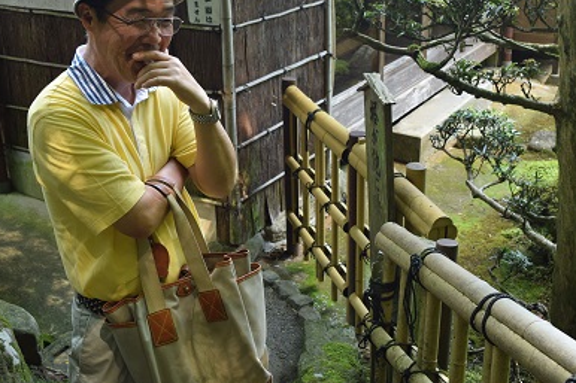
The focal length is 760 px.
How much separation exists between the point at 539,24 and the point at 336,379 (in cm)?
1192

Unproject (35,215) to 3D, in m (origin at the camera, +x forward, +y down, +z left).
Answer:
(8.54, 0.27, 2.86)

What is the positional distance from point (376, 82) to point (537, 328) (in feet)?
5.83

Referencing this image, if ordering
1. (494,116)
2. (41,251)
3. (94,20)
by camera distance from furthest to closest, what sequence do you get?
1. (41,251)
2. (494,116)
3. (94,20)

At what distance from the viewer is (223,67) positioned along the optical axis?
6784mm

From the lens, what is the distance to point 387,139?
4134 mm

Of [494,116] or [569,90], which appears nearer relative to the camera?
[569,90]

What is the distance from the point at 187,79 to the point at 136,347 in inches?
38.9

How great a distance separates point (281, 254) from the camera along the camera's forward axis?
7.44m

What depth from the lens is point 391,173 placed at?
13.8 feet

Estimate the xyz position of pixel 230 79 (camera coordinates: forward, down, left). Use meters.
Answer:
(6.81, -1.01, 0.52)

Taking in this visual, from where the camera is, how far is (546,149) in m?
10.5

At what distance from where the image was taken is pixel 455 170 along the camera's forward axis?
32.7 ft

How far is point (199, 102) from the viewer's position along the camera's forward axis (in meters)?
2.80

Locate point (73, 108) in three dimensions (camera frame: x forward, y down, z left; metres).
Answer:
(2.65, -0.29, 0.75)

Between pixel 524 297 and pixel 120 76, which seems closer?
pixel 120 76

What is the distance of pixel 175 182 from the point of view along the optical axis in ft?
9.51

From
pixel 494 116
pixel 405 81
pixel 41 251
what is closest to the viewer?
pixel 494 116

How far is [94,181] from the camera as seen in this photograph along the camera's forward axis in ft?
8.55

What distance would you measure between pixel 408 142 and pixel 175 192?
7.34m

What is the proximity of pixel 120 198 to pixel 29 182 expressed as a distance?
264 inches

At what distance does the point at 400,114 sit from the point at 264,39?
3.99 meters

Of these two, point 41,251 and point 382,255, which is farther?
point 41,251
